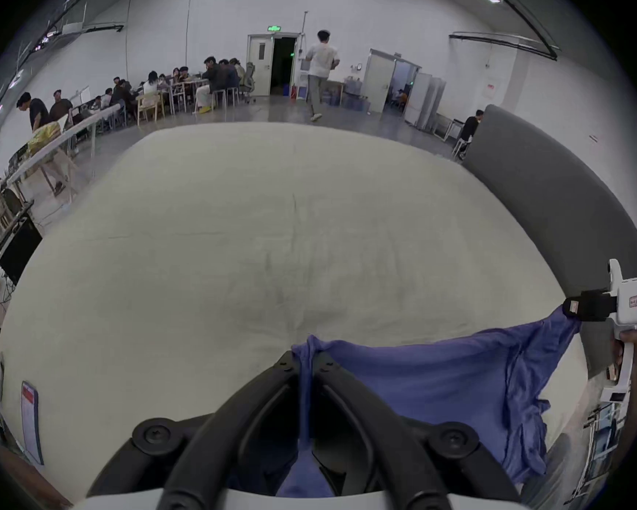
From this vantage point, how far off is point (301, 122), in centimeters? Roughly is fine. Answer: approximately 323 centimeters
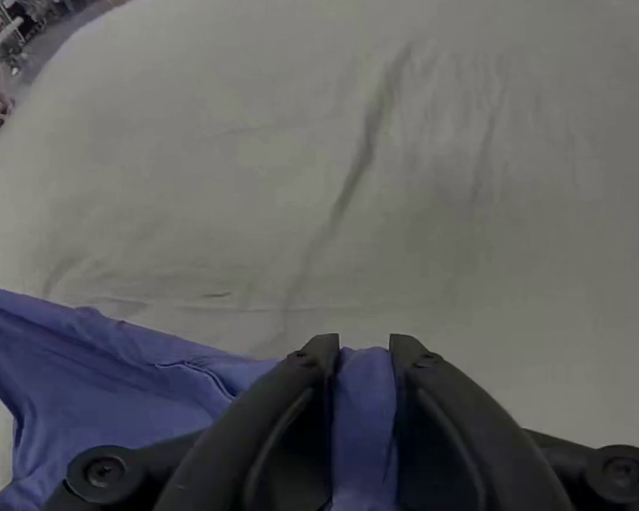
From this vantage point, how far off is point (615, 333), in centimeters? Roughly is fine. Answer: approximately 20 centimeters
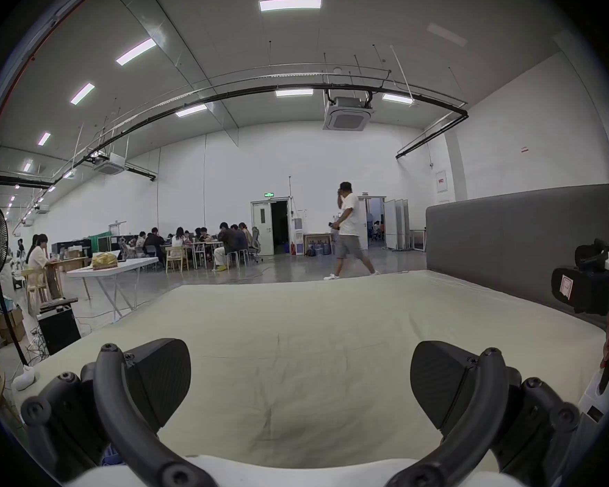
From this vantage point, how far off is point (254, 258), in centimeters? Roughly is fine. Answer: approximately 605 centimeters
